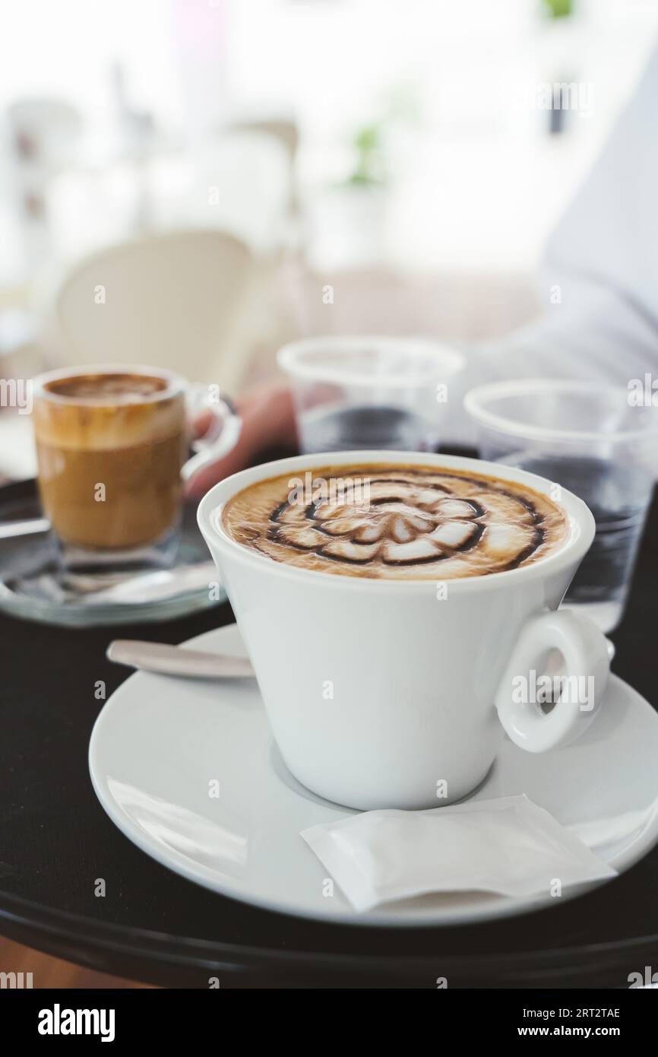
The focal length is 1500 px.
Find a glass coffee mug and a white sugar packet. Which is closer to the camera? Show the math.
Glass coffee mug: pixel (121, 461), depth ~ 52.1 cm
White sugar packet: pixel (452, 852), depth ~ 35.3 cm
Compare the depths: 35.3 < 52.1
Closer: white sugar packet
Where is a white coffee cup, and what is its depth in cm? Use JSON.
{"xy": [408, 655], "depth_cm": 36.2}
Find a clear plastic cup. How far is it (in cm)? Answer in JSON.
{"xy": [370, 391], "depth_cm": 54.1}
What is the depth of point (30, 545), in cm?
55.8
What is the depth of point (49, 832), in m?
0.38
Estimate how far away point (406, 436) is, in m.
0.55
